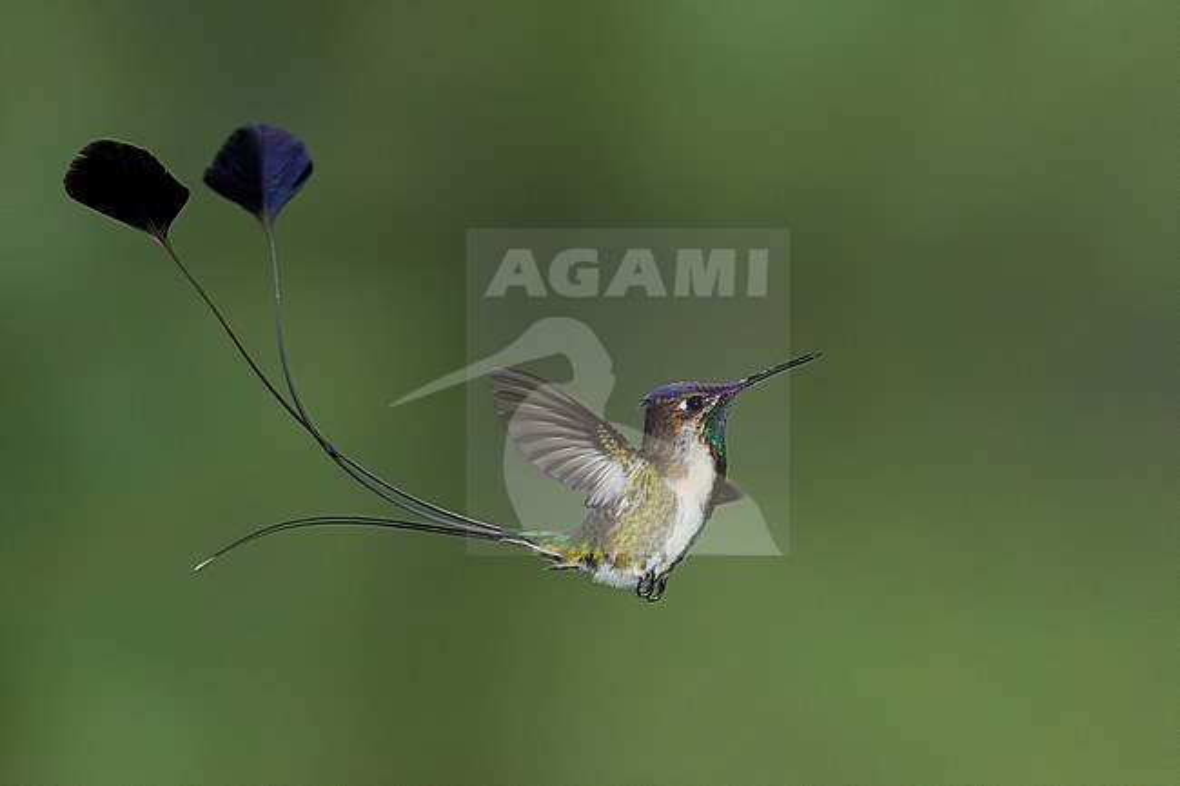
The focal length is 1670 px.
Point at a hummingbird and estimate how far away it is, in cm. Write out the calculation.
Location: (532, 407)
Edge pixels: (75, 162), (696, 538)
Apparent span = sqrt((696 - 75)^2 + (538 - 162)^2) = 726 px
Physical span: about 12.2 cm
Distance from the camera = focal length * physical span / apparent span = 1670 * 12.2 / 726 = 28.1 cm
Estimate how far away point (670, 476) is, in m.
0.28
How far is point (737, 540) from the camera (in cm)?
30.9
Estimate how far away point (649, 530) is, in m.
0.29
